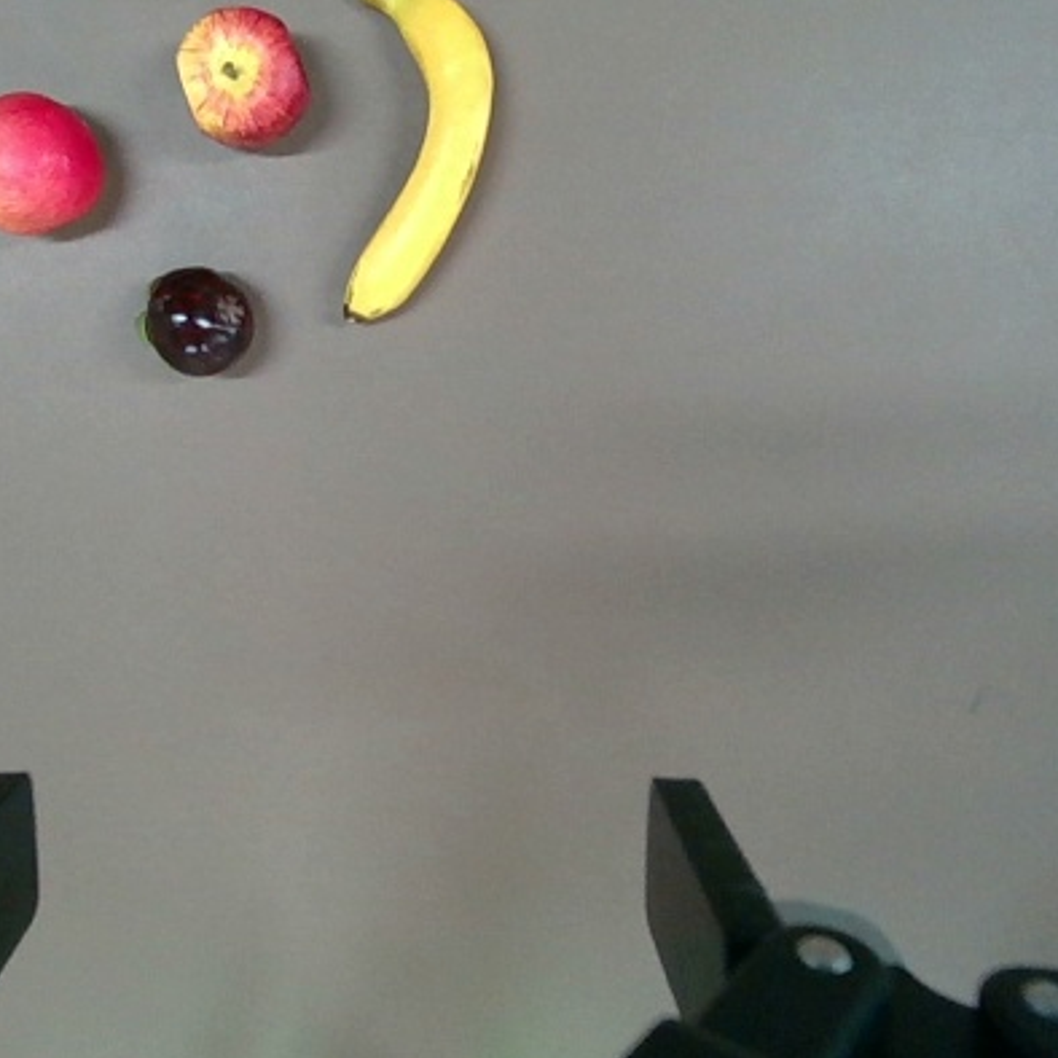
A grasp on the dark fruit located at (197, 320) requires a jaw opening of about 60 mm.
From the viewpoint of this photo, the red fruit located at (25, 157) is 539 mm away.
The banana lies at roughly 559 mm from the camera.
